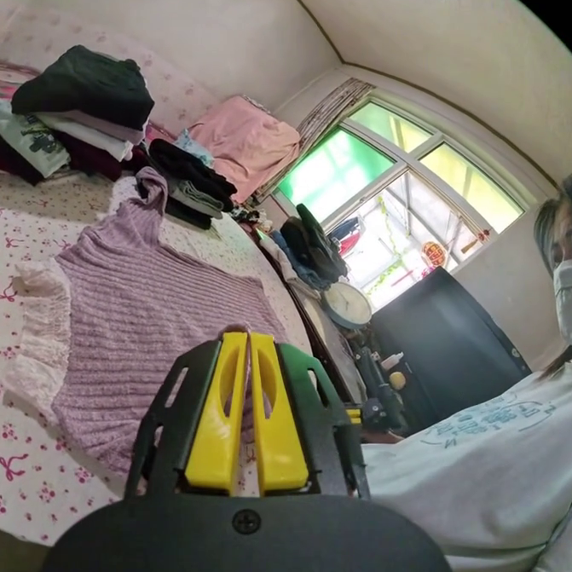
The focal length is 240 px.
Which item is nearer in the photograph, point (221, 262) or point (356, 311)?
point (221, 262)

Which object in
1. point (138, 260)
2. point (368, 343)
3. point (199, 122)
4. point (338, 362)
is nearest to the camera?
point (138, 260)

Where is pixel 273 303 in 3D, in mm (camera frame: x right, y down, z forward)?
(-48, 65, 906)

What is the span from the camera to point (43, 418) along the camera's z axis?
0.142 meters

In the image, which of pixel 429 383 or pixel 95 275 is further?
pixel 429 383

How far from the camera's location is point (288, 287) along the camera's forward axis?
119.1 cm

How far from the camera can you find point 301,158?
2438 mm

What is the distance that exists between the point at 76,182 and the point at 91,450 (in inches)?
24.89

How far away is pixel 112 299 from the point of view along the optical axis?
32.9 centimetres

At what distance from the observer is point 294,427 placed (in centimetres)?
6.9

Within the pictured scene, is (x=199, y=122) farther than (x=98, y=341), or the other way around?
(x=199, y=122)

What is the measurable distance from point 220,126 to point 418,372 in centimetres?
266.9

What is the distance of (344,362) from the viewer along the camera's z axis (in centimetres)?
109.2

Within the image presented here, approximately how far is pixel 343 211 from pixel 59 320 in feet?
7.261

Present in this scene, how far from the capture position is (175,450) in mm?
54

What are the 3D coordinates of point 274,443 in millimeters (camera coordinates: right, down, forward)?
(-2, 47, 62)

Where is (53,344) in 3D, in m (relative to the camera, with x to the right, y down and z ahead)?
(-0.287, 0.058, 0.200)

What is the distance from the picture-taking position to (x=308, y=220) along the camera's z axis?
121.1cm

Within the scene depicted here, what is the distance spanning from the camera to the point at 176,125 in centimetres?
223.1

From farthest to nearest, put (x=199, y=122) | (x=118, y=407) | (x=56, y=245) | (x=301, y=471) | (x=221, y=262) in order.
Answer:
(x=199, y=122) > (x=221, y=262) > (x=56, y=245) > (x=118, y=407) > (x=301, y=471)

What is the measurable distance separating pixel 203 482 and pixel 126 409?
274 millimetres

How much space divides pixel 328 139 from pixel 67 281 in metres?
2.874

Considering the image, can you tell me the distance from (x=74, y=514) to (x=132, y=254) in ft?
1.542
